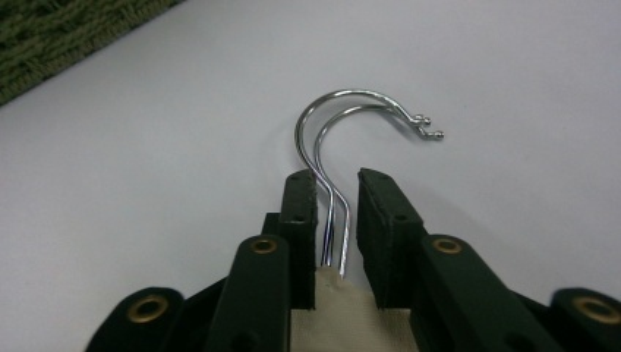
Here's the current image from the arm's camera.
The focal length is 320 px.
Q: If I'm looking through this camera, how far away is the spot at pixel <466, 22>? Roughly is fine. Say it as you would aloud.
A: six inches
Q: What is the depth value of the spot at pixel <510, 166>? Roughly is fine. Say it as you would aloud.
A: five inches
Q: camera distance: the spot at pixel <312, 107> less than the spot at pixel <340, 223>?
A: no
